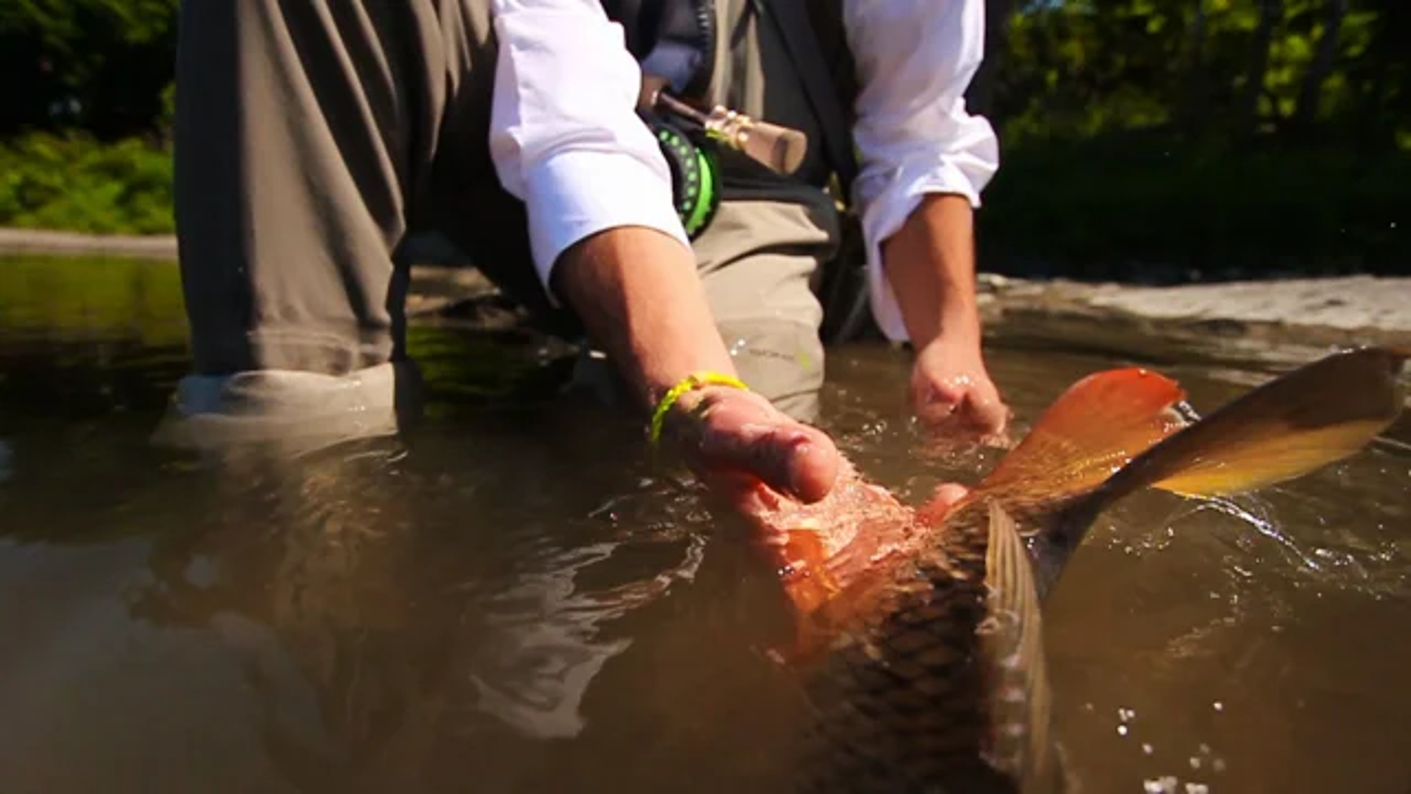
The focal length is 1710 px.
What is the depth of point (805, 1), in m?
1.832
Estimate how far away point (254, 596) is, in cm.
114.1
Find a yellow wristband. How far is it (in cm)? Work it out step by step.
Pixel: (684, 389)
Opposite edges: (653, 417), (724, 373)
Span in the image = √((724 - 653)² + (417 - 373)²) = 84 px
Physical span ≈ 6.0 cm
Distance = focal length × physical span / span in the image = 1710 × 6.0 / 84 = 122.1 cm
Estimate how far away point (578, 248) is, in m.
1.373
